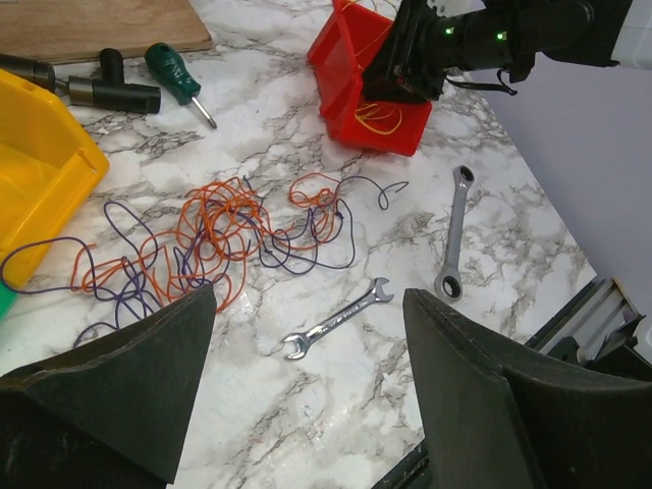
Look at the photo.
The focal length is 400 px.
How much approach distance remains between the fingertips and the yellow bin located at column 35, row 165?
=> Roughly 17.8 cm.
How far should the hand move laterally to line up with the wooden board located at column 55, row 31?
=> My estimate is 24.8 cm to the left.
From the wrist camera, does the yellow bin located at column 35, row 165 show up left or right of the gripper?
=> The yellow bin located at column 35, row 165? left.
